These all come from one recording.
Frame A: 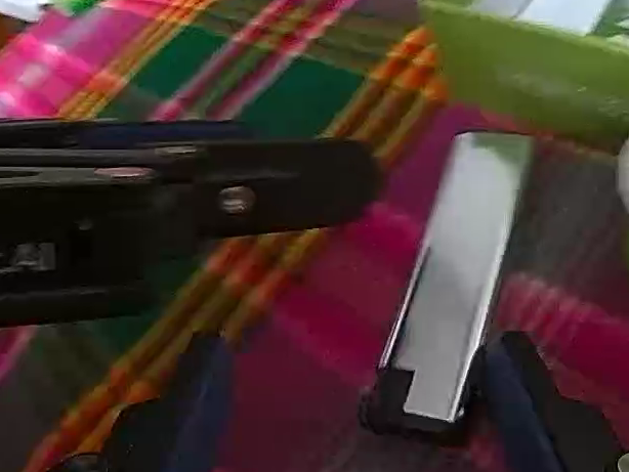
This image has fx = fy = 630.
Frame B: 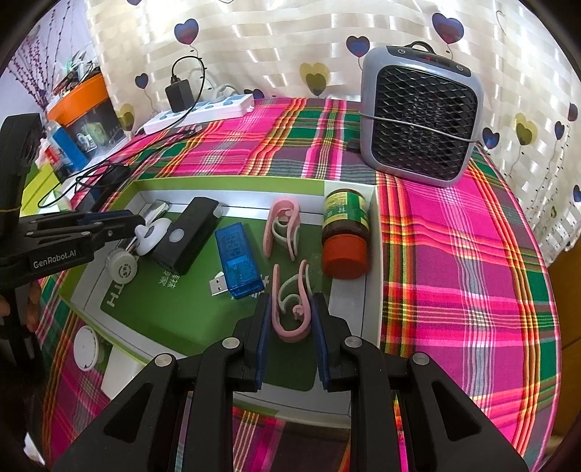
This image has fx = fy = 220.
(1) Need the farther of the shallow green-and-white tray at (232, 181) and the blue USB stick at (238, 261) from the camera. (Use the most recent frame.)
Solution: The shallow green-and-white tray
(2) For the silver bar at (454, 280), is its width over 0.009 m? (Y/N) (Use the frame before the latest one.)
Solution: Y
